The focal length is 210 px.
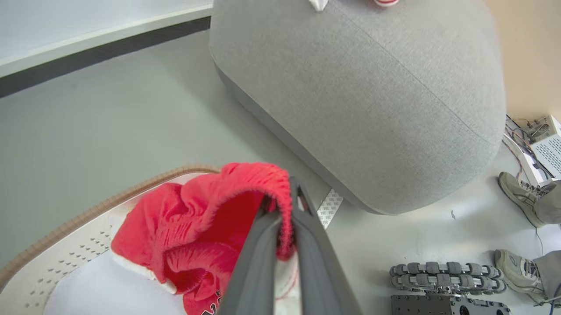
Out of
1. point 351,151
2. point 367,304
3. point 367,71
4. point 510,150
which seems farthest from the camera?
point 510,150

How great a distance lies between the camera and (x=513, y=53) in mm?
1030

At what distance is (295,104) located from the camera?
38.5 cm

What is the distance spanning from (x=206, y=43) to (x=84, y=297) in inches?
26.61

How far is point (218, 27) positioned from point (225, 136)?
227 millimetres

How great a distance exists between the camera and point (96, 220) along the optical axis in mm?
238

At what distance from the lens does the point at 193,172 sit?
286mm

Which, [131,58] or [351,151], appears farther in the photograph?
[131,58]

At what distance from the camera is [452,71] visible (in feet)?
1.00

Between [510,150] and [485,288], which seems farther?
[510,150]

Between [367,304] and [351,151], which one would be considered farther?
[367,304]

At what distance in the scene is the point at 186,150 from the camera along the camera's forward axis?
468 millimetres

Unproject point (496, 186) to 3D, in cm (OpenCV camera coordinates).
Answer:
(92.3, 8.1, 87.5)

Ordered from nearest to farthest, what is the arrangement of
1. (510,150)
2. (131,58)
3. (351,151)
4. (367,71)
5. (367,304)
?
(367,71)
(351,151)
(367,304)
(131,58)
(510,150)

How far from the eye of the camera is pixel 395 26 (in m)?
0.31

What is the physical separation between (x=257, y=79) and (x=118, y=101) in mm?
327

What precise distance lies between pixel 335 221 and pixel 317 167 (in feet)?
0.50

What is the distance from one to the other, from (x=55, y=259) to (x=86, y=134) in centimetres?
28.6

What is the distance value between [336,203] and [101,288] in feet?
1.55

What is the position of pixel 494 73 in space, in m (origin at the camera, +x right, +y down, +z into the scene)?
(0.354, -0.157, 0.335)

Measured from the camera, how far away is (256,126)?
56.2 centimetres

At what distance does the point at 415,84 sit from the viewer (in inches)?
11.68

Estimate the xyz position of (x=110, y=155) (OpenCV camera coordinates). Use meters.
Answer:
(-0.336, -0.025, 0.407)
